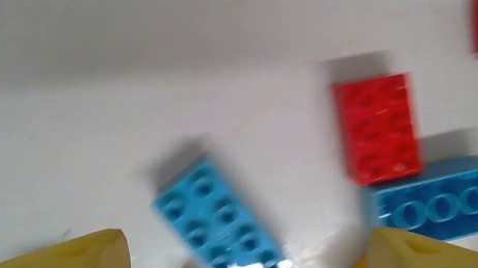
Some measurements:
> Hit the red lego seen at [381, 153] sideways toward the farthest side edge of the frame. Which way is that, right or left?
left
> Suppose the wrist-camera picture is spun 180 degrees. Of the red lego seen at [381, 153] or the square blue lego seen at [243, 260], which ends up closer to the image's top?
the square blue lego
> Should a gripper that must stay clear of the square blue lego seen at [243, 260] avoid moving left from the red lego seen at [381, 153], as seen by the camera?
yes
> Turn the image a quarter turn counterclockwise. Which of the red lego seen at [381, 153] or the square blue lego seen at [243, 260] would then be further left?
the red lego
